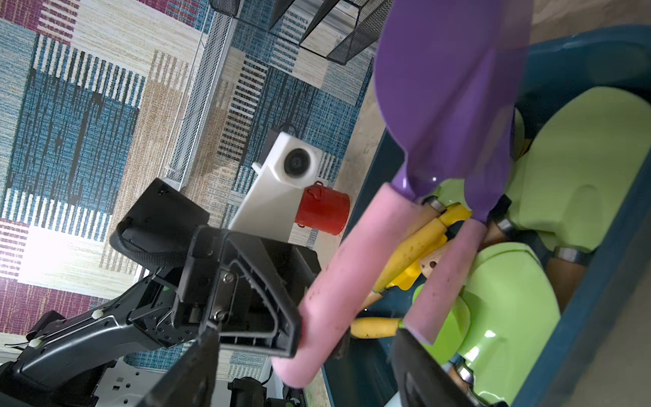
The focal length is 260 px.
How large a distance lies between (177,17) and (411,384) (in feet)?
2.478

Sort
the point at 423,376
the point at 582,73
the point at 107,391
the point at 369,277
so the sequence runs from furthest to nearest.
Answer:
1. the point at 107,391
2. the point at 582,73
3. the point at 369,277
4. the point at 423,376

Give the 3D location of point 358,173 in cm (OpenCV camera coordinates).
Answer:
(6.9, -6.2, 55.8)

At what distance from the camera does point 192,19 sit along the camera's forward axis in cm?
56.5

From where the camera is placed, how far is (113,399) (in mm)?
346

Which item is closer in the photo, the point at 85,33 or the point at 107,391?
the point at 107,391

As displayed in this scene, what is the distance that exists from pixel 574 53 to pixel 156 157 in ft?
2.366

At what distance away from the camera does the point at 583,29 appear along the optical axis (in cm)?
23.0

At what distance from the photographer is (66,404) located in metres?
0.312

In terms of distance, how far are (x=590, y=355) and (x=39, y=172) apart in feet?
2.981

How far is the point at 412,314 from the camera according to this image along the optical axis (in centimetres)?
21.4

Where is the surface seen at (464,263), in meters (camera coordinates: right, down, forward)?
(0.114, 0.046, 0.223)

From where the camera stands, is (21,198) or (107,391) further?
(21,198)

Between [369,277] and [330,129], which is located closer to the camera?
[369,277]

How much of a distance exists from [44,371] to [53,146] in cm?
49.7

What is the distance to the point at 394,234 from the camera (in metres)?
0.105

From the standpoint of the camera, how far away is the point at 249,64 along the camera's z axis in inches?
24.49

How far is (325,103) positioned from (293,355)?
2.193 feet

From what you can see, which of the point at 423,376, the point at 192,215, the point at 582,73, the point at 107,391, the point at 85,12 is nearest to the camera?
the point at 423,376

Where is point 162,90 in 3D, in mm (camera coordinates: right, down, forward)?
(-393, -253, 575)

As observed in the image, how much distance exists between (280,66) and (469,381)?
26.52 inches

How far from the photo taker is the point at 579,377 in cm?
17.3

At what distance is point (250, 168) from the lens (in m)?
0.676
